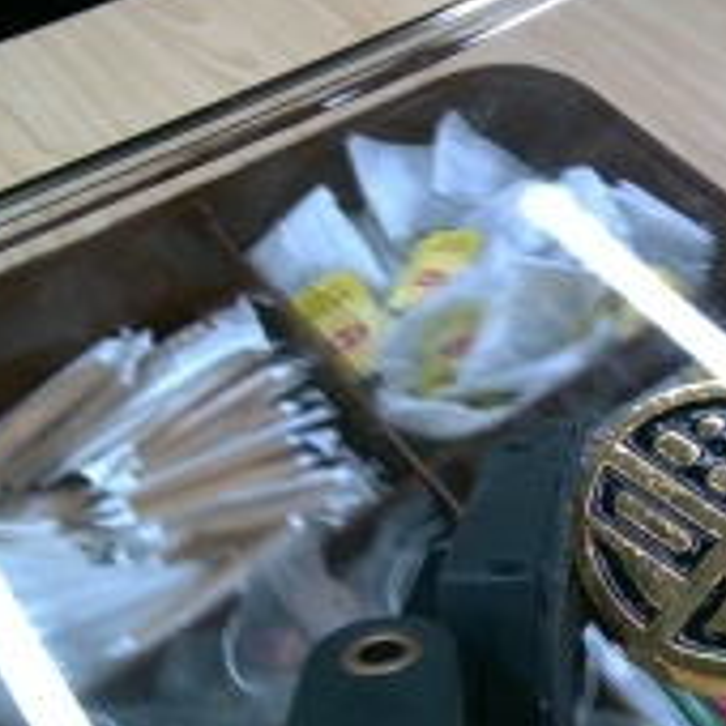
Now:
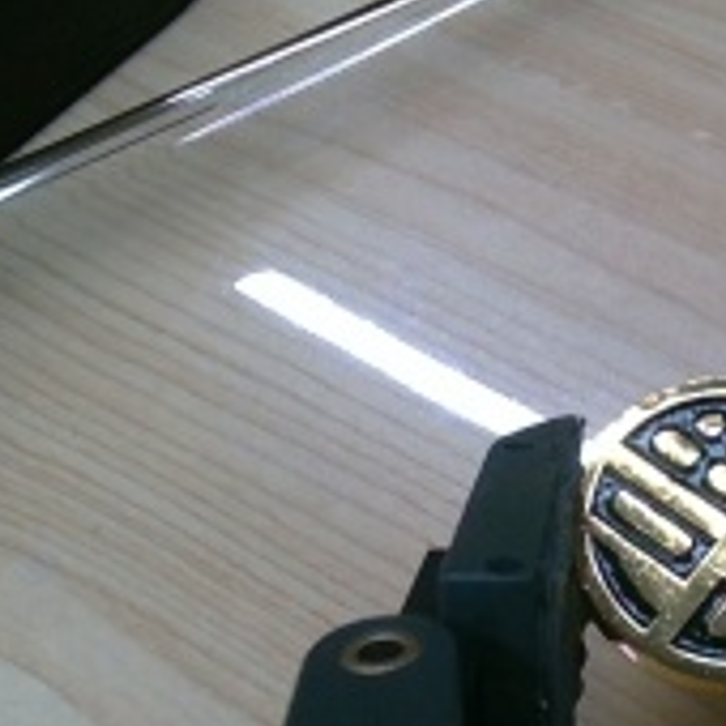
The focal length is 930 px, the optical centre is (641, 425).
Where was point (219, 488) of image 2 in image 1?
out of view
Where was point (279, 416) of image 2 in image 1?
out of view
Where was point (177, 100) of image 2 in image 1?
out of view
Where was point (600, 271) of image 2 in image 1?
out of view
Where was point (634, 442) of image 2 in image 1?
moved
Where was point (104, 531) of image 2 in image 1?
out of view
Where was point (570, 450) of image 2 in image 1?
on the gripper
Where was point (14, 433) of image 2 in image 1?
out of view
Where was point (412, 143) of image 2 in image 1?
out of view
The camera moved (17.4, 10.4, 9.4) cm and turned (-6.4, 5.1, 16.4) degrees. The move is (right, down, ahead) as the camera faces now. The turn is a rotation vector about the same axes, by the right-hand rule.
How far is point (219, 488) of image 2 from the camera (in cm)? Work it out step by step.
Match in image 1: out of view, so can't triangulate
Estimated depth ~ 14.1 cm
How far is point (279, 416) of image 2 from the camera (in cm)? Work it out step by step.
Match in image 1: out of view, so can't triangulate
Estimated depth ~ 14.6 cm
